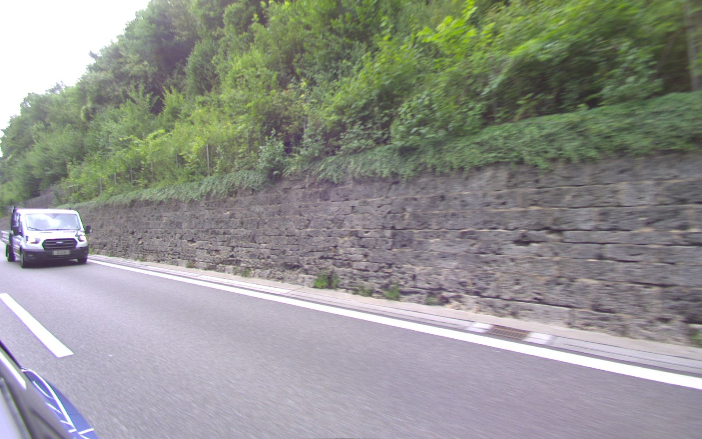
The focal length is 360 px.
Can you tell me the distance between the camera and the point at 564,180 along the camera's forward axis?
17.1 feet

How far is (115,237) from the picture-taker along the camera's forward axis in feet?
56.4

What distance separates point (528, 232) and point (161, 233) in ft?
42.2

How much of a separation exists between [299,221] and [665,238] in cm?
666

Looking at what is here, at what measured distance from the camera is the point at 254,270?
31.1 feet

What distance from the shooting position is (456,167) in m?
6.34

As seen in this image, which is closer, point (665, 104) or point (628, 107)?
point (665, 104)

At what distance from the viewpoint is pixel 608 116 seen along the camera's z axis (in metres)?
5.00

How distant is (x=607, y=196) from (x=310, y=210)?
18.9 feet

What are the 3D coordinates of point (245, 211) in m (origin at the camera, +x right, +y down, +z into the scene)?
(-2.88, -0.18, 10.50)

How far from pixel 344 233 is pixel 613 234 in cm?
460

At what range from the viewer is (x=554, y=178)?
17.4ft

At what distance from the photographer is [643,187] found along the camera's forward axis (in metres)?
4.60

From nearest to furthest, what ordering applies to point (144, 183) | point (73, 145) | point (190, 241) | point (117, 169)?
1. point (190, 241)
2. point (144, 183)
3. point (117, 169)
4. point (73, 145)

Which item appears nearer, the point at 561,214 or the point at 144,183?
the point at 561,214

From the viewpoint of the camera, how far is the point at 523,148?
5.63m

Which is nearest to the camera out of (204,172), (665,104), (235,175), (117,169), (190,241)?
(665,104)

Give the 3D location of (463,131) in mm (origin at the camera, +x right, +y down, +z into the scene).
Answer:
(2190, -1565, 6748)

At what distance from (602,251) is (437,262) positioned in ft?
7.50

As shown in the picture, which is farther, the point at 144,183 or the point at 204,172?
the point at 144,183

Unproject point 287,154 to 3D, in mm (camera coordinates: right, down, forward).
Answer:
(-1552, -1661, 9765)

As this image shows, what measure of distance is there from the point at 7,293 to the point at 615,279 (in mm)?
11747

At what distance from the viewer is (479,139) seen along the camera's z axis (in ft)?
20.4
